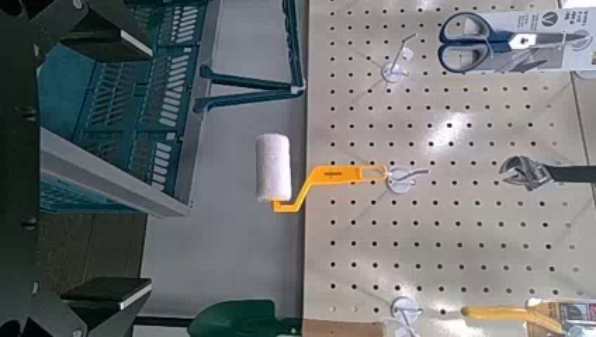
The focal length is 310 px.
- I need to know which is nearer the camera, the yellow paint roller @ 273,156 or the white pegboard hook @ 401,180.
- The yellow paint roller
